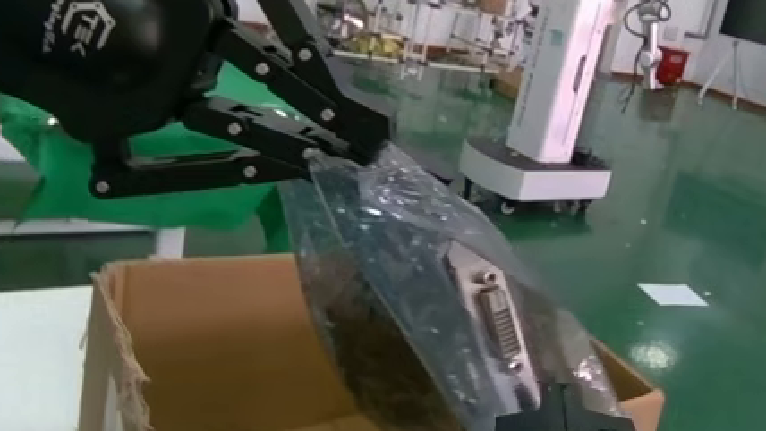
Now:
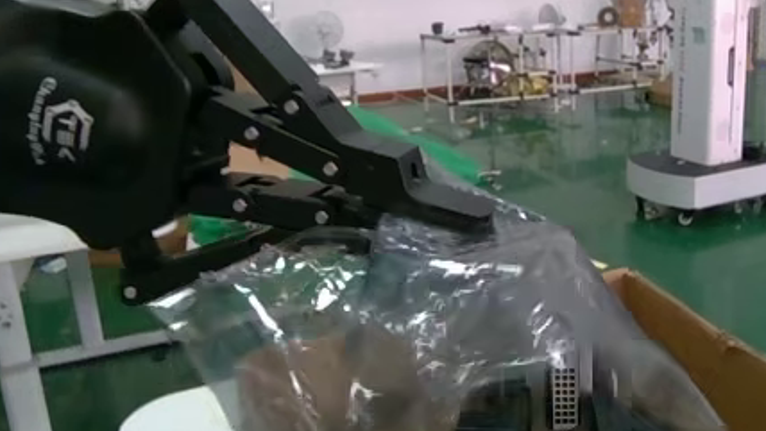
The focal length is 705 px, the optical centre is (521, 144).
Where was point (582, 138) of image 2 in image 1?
[421, 110]
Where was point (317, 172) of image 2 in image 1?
[314, 114]
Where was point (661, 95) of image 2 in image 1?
[505, 85]
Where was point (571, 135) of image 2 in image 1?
[411, 104]
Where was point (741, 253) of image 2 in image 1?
[552, 248]
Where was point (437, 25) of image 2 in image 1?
out of view
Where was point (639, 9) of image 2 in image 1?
out of view
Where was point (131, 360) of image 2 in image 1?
out of view
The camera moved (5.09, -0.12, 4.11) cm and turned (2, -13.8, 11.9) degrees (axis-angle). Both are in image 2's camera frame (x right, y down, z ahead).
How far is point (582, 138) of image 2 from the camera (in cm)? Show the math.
Same point in image 1: (421, 110)
Lens distortion: small
Corrected for the turn = (421, 110) rotated by (-2, 13.8, -11.9) degrees = (588, 138)
Shift in x = 588 - 582 = 6 px, too small to triangulate
Depth by eye ~ 511.6 cm
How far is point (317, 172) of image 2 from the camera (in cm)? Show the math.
Same point in image 1: (314, 114)
Lens distortion: small
Corrected for the turn = (314, 114) rotated by (-2, 13.8, -11.9) degrees = (489, 164)
Shift in x = 489 - 317 = 172 px
Pixels from centre = 489 - 521 = -32 px
Depth = (focal length * move right - pixels from centre * move ahead) / shift = (705 * 5.09 - (-32) * 4.11) / 172 = (3588.45 - (-131.52)) / 172 = 3719.97 / 172 = 21.6 cm
